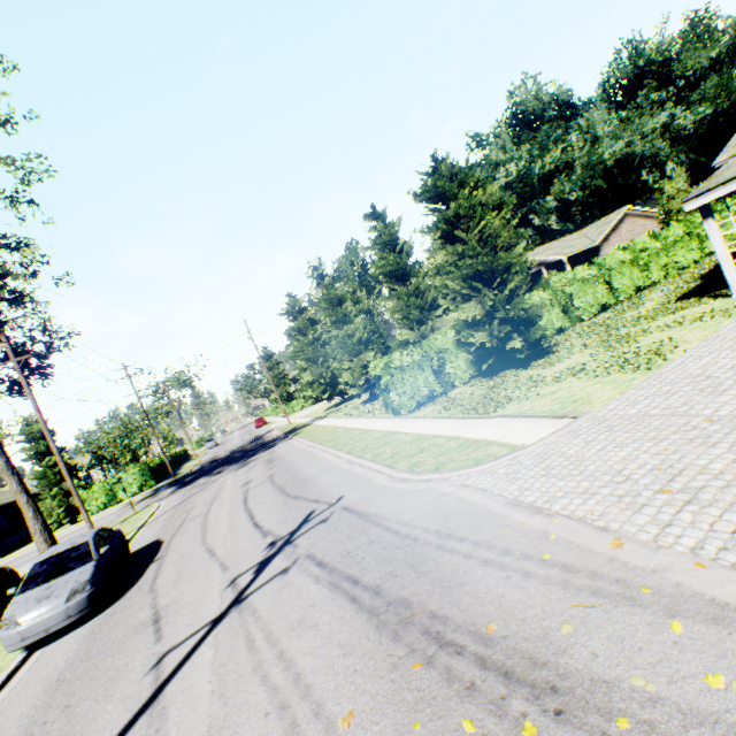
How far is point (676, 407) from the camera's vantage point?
655cm

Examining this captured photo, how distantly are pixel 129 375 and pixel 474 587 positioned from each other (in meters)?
38.7

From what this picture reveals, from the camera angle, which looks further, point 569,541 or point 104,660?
point 104,660

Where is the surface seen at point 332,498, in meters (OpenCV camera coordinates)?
(-0.93, 3.47, 9.78)

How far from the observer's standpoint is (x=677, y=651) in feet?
9.12

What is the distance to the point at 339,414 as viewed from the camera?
2869 cm

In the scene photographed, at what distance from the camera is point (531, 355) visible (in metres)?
17.5

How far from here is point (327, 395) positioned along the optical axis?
35062 mm

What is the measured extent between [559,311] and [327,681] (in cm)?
2249

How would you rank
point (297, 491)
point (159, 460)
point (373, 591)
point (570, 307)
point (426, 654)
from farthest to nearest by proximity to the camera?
point (159, 460)
point (570, 307)
point (297, 491)
point (373, 591)
point (426, 654)

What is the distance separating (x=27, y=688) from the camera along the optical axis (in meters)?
6.75

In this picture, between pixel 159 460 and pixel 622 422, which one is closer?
pixel 622 422

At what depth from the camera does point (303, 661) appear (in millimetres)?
4355

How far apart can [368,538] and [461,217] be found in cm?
1392

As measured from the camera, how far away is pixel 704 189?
11688mm

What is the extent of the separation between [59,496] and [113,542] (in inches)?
1194

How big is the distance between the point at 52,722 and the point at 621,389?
1191 centimetres

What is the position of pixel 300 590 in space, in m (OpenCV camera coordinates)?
(-1.08, 3.58, 5.93)

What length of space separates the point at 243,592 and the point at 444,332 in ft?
44.0

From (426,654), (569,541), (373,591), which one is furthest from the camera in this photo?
(373,591)

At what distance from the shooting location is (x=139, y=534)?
1638 centimetres

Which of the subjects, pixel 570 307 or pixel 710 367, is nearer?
pixel 710 367

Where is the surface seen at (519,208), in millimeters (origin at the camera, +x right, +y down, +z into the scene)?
(25247, -26591, 61438)
